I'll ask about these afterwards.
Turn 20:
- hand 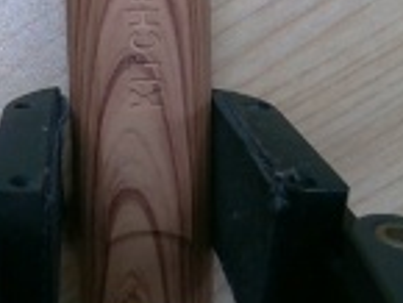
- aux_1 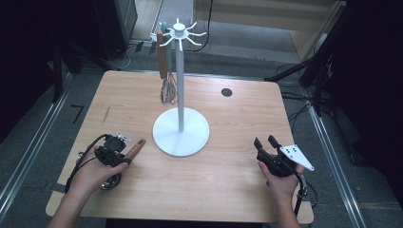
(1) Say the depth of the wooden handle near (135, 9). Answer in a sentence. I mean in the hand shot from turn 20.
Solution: The wooden handle near (135, 9) sits about 8.6 centimeters away.
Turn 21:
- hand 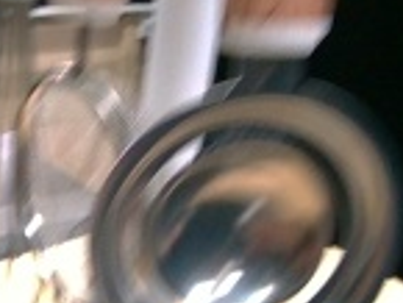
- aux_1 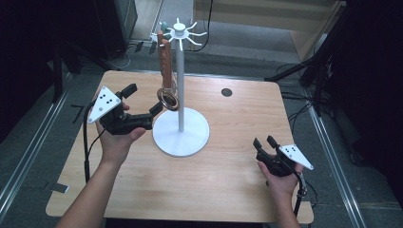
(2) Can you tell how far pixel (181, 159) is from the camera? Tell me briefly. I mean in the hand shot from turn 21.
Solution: 15.1 centimeters, roughly.
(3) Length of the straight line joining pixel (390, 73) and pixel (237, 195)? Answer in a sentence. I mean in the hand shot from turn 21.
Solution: My estimate is 122.8 centimeters.
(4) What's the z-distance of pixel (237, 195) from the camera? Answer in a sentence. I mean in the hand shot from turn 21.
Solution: It's about 15.5 centimeters away.
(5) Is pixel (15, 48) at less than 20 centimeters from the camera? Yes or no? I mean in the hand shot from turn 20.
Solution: yes
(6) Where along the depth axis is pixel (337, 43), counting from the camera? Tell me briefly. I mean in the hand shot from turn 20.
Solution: 11.7 centimeters, roughly.
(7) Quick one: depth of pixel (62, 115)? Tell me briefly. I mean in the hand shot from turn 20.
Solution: Around 9.0 centimeters.
